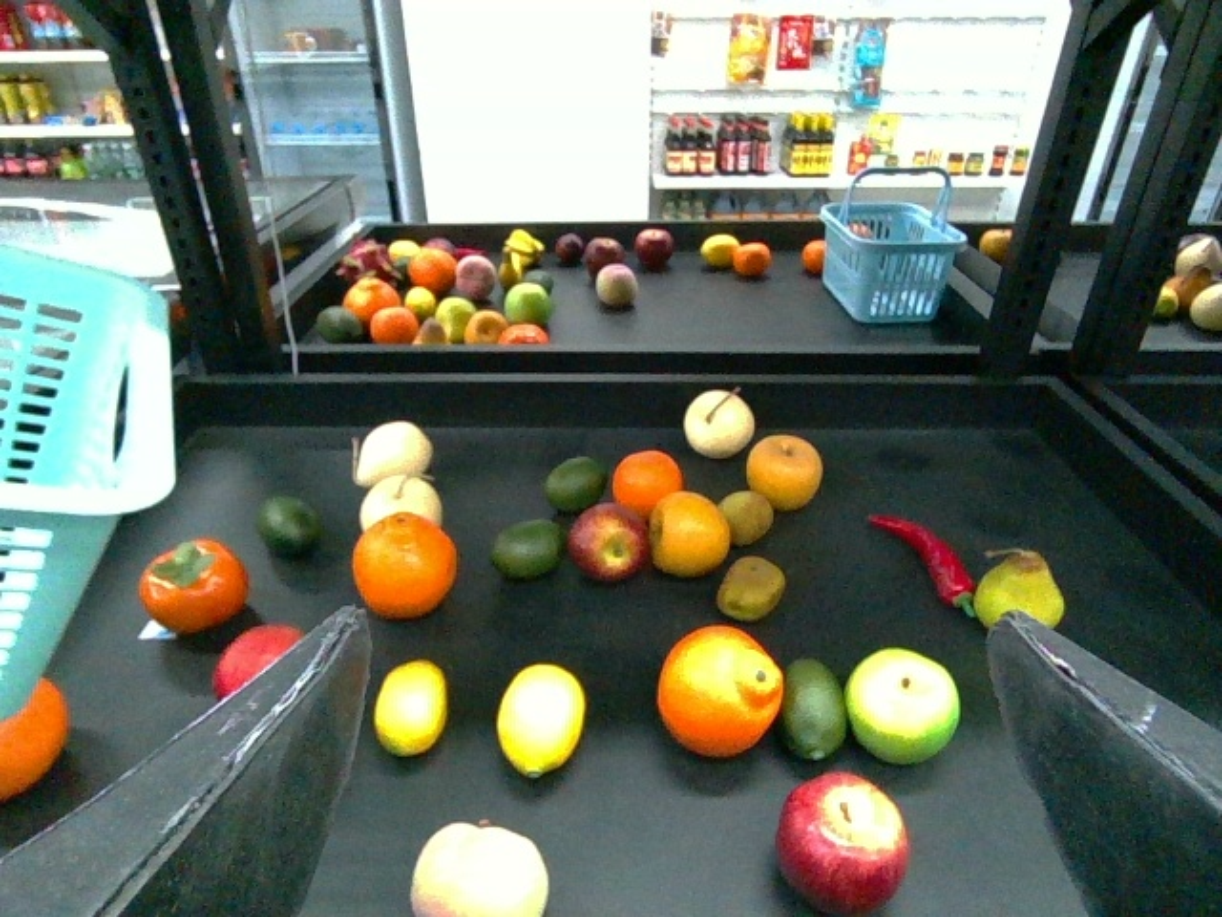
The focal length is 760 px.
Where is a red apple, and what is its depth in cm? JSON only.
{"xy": [841, 841], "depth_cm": 46.6}
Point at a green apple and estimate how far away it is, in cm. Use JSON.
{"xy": [902, 705], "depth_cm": 56.6}
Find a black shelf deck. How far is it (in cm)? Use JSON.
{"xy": [1070, 480], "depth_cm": 92.3}
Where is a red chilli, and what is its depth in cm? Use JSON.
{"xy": [930, 554], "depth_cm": 77.4}
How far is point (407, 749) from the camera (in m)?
0.582
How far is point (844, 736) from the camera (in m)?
0.585
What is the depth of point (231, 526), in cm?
85.3
